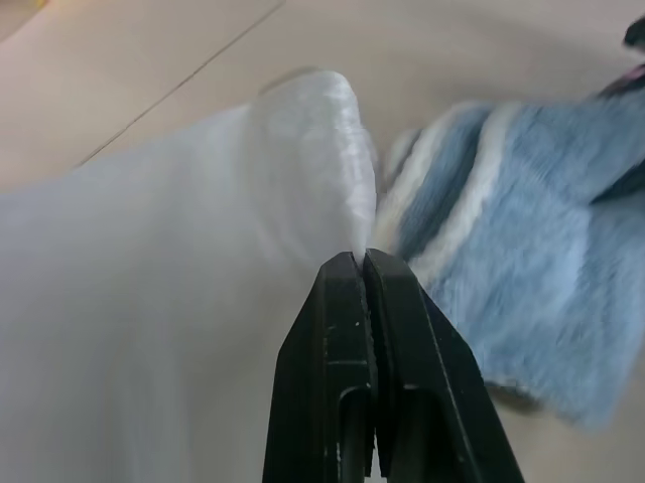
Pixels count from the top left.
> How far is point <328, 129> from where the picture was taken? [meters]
0.122 m
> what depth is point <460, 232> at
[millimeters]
120 mm
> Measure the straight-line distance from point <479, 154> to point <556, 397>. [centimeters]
7.8 cm
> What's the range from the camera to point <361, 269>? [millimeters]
86 mm
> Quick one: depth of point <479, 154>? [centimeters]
12.9 cm
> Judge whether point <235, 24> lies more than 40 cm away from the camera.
No
